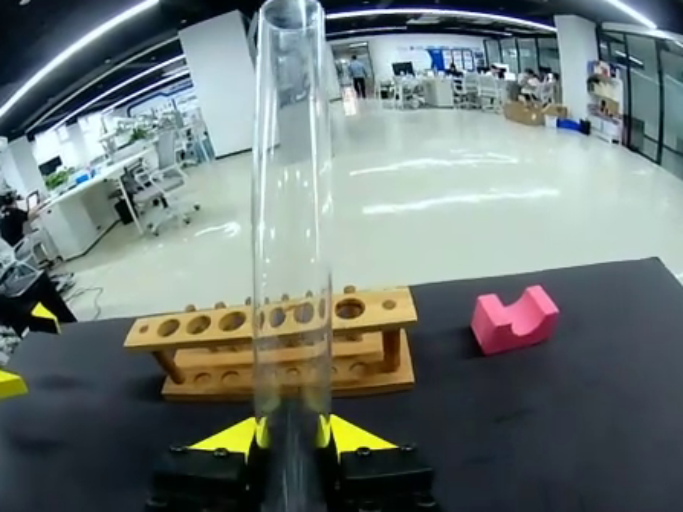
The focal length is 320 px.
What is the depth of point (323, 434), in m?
0.088
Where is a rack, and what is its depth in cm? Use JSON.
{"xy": [234, 321], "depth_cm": 25.2}
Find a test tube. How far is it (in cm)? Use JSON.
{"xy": [294, 252], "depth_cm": 8.2}
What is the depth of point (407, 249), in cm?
183.7
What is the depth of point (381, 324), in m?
0.213
